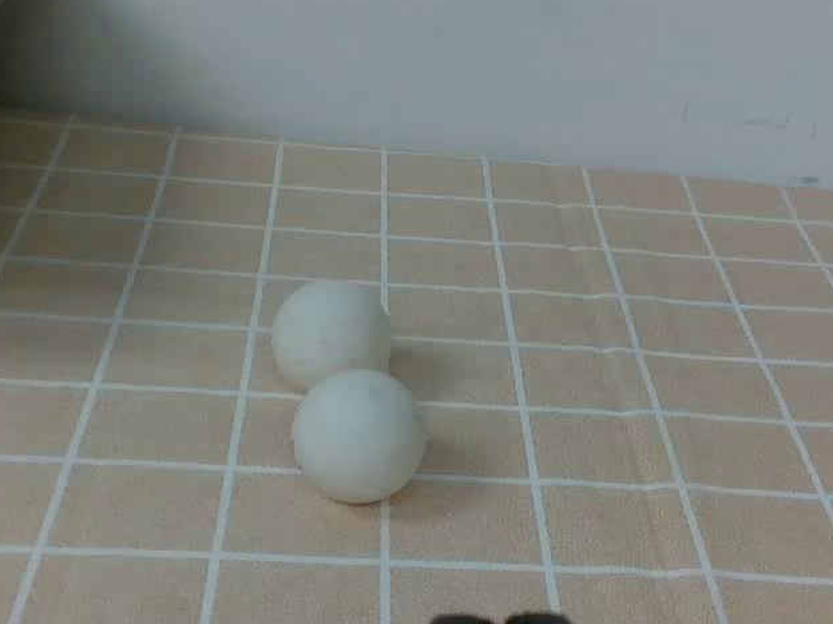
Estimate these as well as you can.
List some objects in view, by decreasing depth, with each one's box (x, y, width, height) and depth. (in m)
- white ball: [271, 282, 121, 108], 0.388 m
- white ball: [293, 370, 136, 134], 0.348 m

